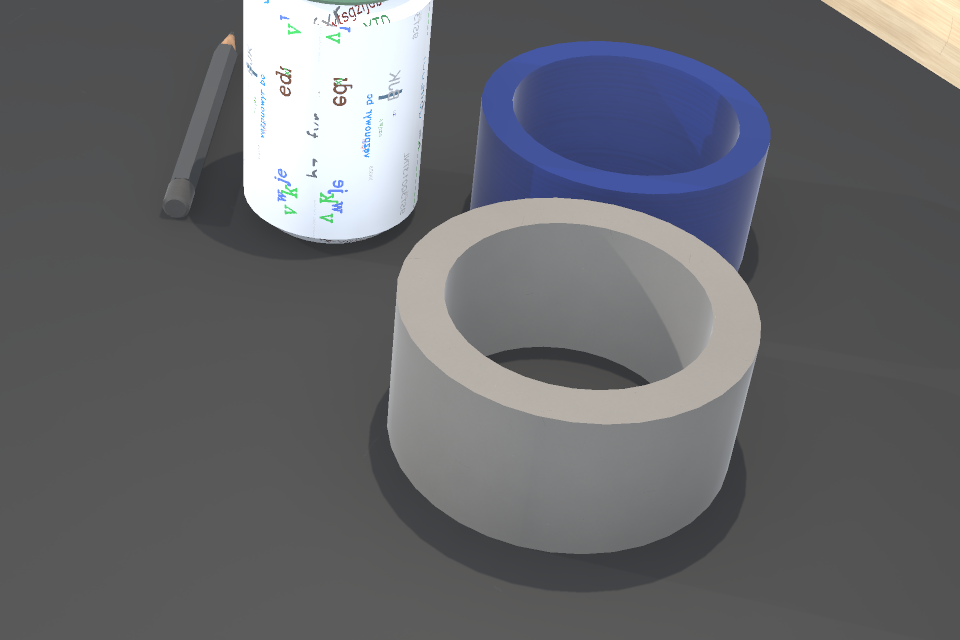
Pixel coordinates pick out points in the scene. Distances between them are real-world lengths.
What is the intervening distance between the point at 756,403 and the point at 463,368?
0.117 m

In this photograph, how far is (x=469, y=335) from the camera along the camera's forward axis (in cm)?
49.3

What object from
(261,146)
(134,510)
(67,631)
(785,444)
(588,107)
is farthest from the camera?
(588,107)

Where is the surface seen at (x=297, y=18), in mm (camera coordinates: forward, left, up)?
(489, 55, 91)

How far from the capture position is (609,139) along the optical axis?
0.587 meters

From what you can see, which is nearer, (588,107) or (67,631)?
(67,631)

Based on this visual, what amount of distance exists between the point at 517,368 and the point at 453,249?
0.054 metres

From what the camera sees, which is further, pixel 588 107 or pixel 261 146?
pixel 588 107

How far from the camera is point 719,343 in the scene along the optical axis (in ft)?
1.454

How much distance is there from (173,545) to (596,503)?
11.4 centimetres

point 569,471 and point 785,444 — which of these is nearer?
point 569,471

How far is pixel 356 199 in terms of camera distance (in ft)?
1.734

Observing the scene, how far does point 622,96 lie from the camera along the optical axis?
576 mm

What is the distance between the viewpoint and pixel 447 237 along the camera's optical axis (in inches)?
18.54

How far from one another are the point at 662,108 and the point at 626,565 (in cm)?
19.6

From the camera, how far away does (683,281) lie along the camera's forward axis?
1.551 ft

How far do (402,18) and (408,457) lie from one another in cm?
13.7

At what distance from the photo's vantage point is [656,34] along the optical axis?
2.242ft

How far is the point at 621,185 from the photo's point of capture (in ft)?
1.644

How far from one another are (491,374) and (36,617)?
5.17 inches

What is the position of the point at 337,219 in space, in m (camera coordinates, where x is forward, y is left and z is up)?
(0.532, 0.047, 0.033)

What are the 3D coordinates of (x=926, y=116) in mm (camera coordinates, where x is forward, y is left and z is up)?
(649, -180, 82)

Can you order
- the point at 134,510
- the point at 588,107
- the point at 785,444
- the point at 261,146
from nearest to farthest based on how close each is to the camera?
the point at 134,510
the point at 785,444
the point at 261,146
the point at 588,107
